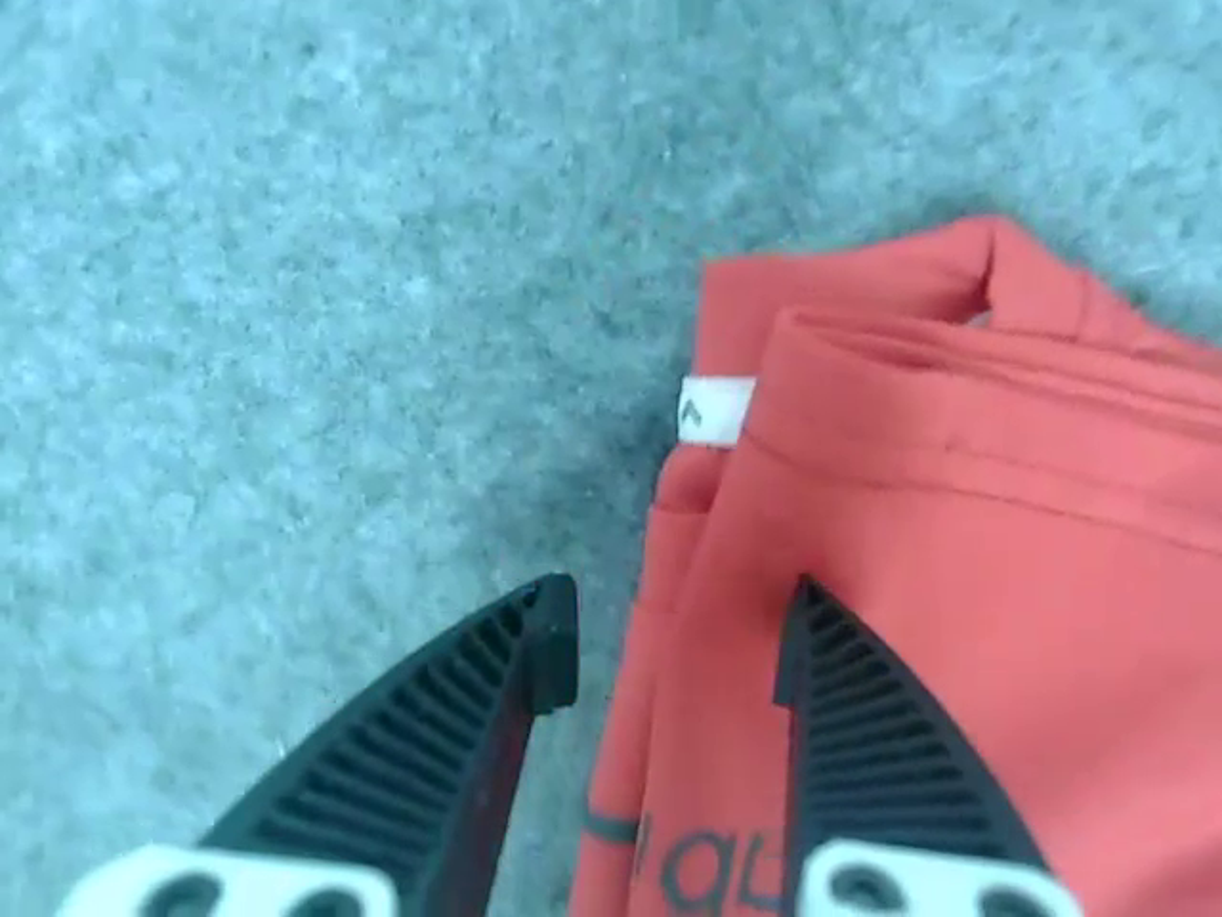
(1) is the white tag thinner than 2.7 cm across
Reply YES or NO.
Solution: YES
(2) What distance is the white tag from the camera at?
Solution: 14.2 cm
